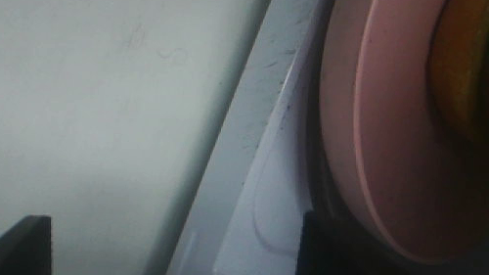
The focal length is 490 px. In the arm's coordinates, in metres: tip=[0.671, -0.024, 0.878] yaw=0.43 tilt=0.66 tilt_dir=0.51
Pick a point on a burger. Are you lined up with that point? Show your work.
Burger: pixel (462, 54)
Spot straight below the gripper: (14, 137)
Offset right in the picture ≈ 0.214 m
Offset up in the picture ≈ 0.023 m
Picture right, in the arm's axes = (cos(yaw), sin(yaw)) = (cos(0.43), sin(0.43)) = (0.909, 0.417)
Picture up, in the arm's axes = (-sin(yaw), cos(yaw)) = (-0.417, 0.909)
Move = offset right × picture right + offset up × picture up = 0.214 × (0.909, 0.417) + 0.023 × (-0.417, 0.909) = (0.185, 0.110) m
Goal = tip + move = (0.671, -0.024) + (0.185, 0.110) = (0.856, 0.086) m
Distance to move = √(0.185² + 0.110²) = 0.215 m
Lined up (within 0.02 m)? 0.215 ≥ 0.02, so no
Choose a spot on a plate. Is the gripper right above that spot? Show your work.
Plate: pixel (391, 103)
Spot straight below the gripper: (14, 137)
Offset right in the picture ≈ 0.187 m
Offset up in the picture ≈ -0.003 m
Picture right, in the arm's axes = (cos(yaw), sin(yaw)) = (cos(0.43), sin(0.43)) = (0.909, 0.417)
Picture up, in the arm's axes = (-sin(yaw), cos(yaw)) = (-0.417, 0.909)
Move = offset right × picture right + offset up × picture up = 0.187 × (0.909, 0.417) + (-0.003) × (-0.417, 0.909) = (0.171, 0.075) m
Goal = tip + move = (0.671, -0.024) + (0.171, 0.075) = (0.842, 0.051) m
Distance to move = √(0.171² + 0.075²) = 0.187 m
Lined up (within 0.02 m)? 0.187 ≥ 0.02, so no
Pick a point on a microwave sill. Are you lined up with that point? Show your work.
Microwave sill: pixel (254, 202)
Spot straight below the gripper: (14, 137)
Offset right in the picture ≈ 0.093 m
Offset up in the picture ≈ -0.038 m
Picture right, in the arm's axes = (cos(yaw), sin(yaw)) = (cos(0.43), sin(0.43)) = (0.909, 0.417)
Picture up, in the arm's axes = (-sin(yaw), cos(yaw)) = (-0.417, 0.909)
Move = offset right × picture right + offset up × picture up = 0.093 × (0.909, 0.417) + (-0.038) × (-0.417, 0.909) = (0.100, 0.004) m
Goal = tip + move = (0.671, -0.024) + (0.100, 0.004) = (0.771, -0.020) m
Distance to move = √(0.100² + 0.004²) = 0.100 m
Lined up (within 0.02 m)? 0.100 ≥ 0.02, so no
